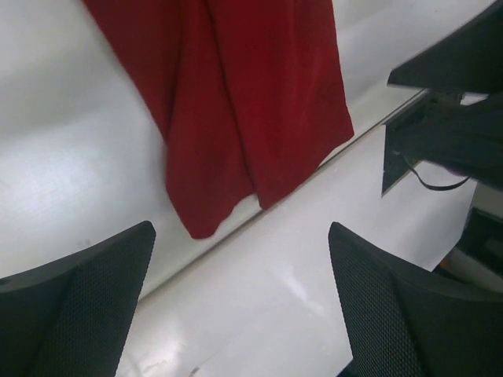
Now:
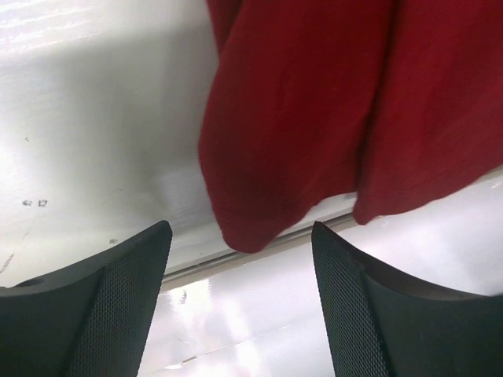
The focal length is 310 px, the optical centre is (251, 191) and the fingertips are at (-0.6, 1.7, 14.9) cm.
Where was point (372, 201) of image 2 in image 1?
[265, 194]
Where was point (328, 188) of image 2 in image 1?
[239, 193]
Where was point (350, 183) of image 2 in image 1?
[250, 188]
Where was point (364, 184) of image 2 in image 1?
[256, 185]
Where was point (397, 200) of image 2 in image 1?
[279, 191]
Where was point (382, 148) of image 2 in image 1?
[255, 164]
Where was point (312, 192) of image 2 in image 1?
[230, 196]
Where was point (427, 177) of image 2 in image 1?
[286, 173]
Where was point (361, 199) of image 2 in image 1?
[260, 196]
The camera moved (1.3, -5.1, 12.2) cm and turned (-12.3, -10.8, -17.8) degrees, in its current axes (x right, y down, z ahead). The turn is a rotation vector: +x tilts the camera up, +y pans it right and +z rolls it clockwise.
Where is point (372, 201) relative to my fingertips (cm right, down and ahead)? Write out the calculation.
Same point in image 1: (265, 194)
Lens distortion: small
With the camera's turn undone = (265, 194) rotated by (12.3, 10.8, 17.8) degrees = (334, 140)
Shift in y = 140 - 201 = -61 px
Pixels from centre = 140 - 191 = -51 px
Depth = (focal length · move down - pixels from centre · move ahead) / shift = (310 · (-5.1) - (-51) · 12.2) / (-61) = (-1581 - (-622.2)) / (-61) = -958.8 / (-61) = 15.7 cm
Right of the camera = (x - centre x) · depth / focal length = (372 - 251) · 15.7 / 310 = 6.1 cm
Down from the camera = (y - centre y) · depth / focal length = (201 - 191) · 15.7 / 310 = 0.5 cm
Offset = (right, down, depth) - fingertips = (6.1, 0.5, 15.7) - (-0.6, 1.7, 14.9) = (6.7, -1.2, 0.8) cm
Between the fingers? no
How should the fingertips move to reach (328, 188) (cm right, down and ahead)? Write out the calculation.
Same point in image 1: (239, 193)
Lens distortion: small
With the camera's turn undone = (239, 193) rotated by (12.3, 10.8, 17.8) degrees = (308, 131)
Shift in y = 131 - 188 = -57 px
Pixels from centre = 131 - 191 = -60 px
Depth = (focal length · move down - pixels from centre · move ahead) / shift = (310 · (-5.1) - (-60) · 12.2) / (-57) = (-1581 - (-732)) / (-57) = -849 / (-57) = 14.9 cm
Right of the camera = (x - centre x) · depth / focal length = (328 - 251) · 14.9 / 310 = 3.7 cm
Down from the camera = (y - centre y) · depth / focal length = (188 - 191) · 14.9 / 310 = -0.1 cm
Offset = (right, down, depth) - fingertips = (3.7, -0.1, 14.9) - (-0.6, 1.7, 14.9) = (4.3, -1.8, 0.0) cm
Between the fingers? maybe
